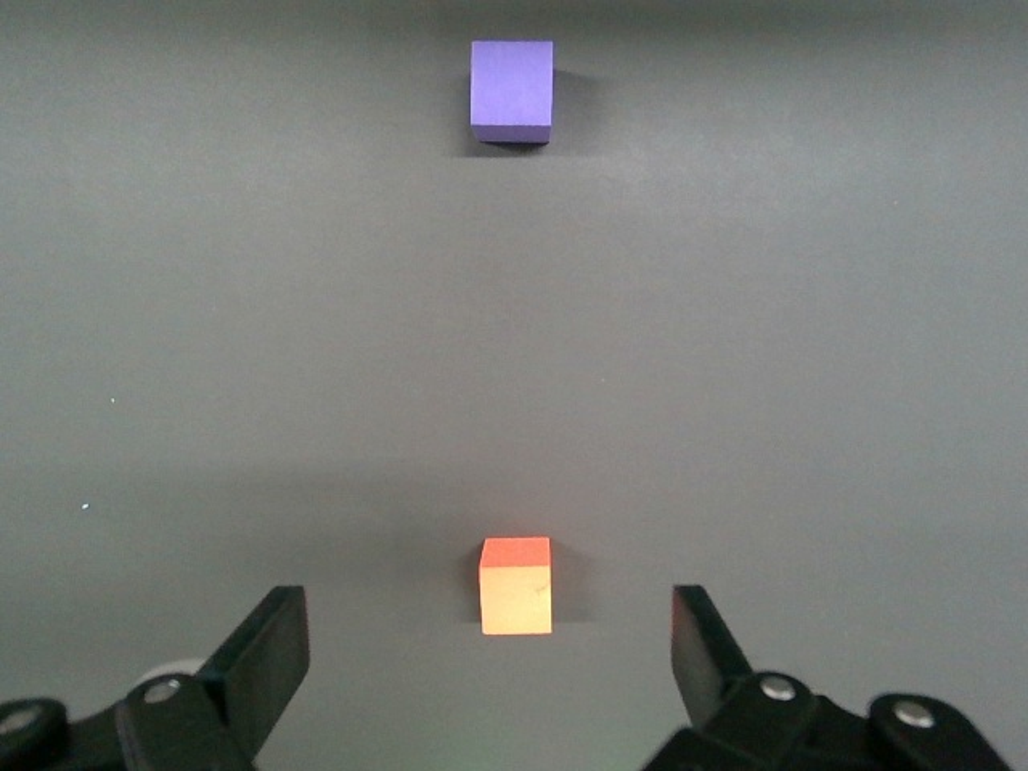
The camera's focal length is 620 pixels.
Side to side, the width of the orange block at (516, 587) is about 62 millimeters.
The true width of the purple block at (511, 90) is 63 millimeters.
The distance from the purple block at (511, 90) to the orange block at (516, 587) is 400 millimeters.
